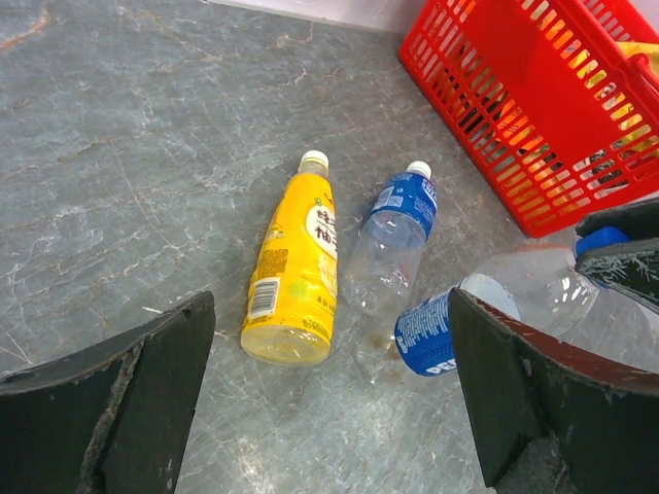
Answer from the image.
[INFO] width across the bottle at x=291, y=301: 63 millimeters.
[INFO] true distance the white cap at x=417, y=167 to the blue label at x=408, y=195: 76 millimeters.
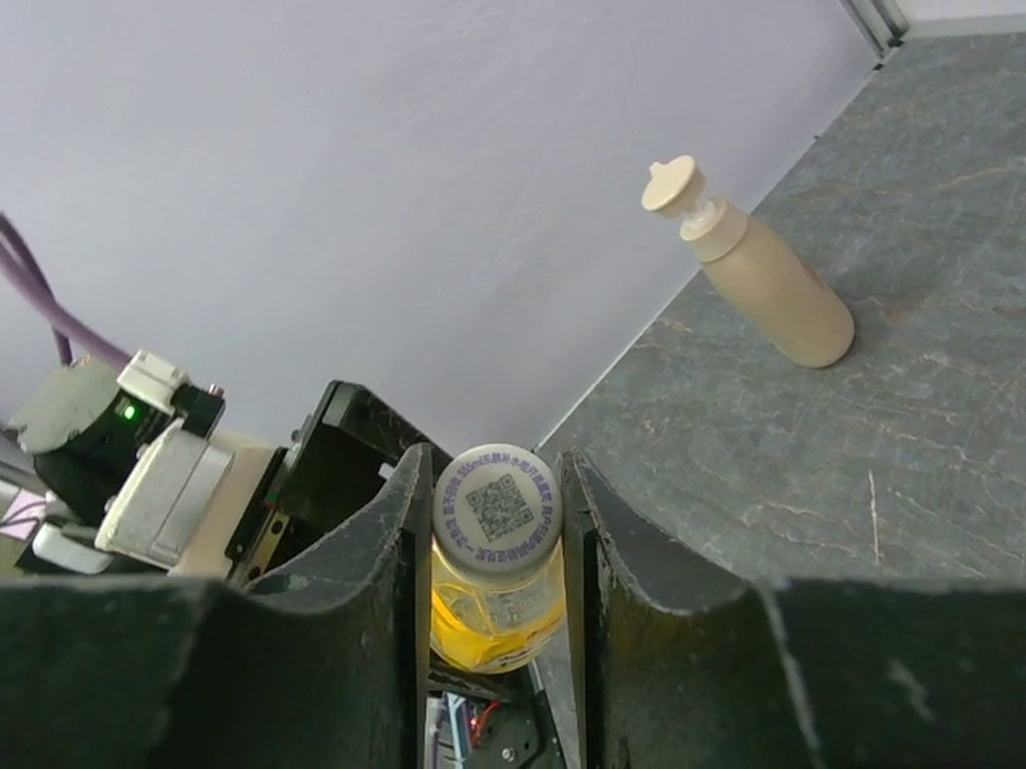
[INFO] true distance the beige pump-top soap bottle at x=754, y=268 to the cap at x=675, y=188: 87 millimeters.
